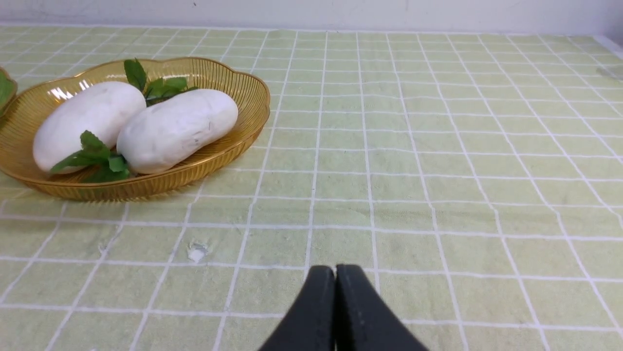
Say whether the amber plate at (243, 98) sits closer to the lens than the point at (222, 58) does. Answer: yes
